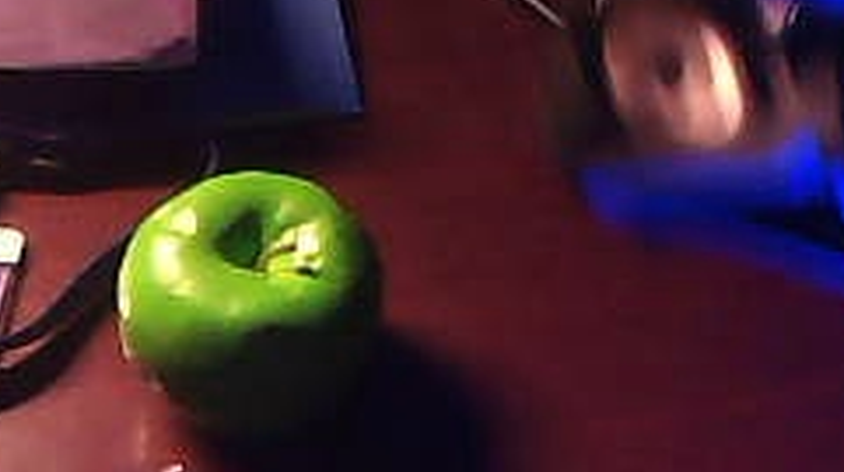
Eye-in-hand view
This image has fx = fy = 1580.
A grasp on the apple requires a jaw opening of about 8cm.
The camera is separated from the apple by 47cm.
